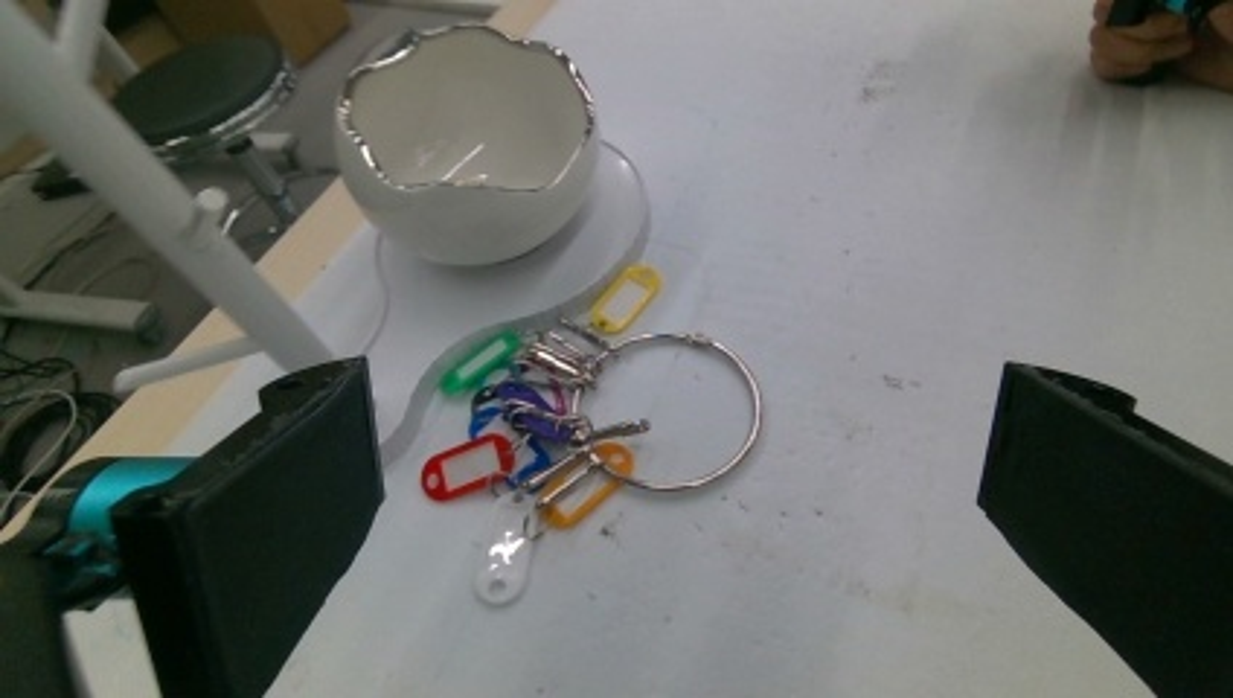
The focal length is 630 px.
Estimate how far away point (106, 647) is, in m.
0.276
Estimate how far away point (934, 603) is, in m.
0.233
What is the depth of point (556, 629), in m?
0.249
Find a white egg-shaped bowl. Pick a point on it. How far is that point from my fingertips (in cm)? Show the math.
Where the fingertips would meet: at (670, 391), depth ~ 11.4 cm
White egg-shaped bowl: at (463, 114), depth ~ 36.3 cm
Ahead = object depth - fingertip depth = 36.3 - 11.4 = 24.9 cm
Right of the fingertips ~ -9.8 cm
Down from the fingertips ~ -14.2 cm
Straight-line distance = sqrt(ahead**2 + right**2 + down**2) = sqrt(24.9**2 + (-9.8)**2 + (-14.2)**2) = 30.3 cm
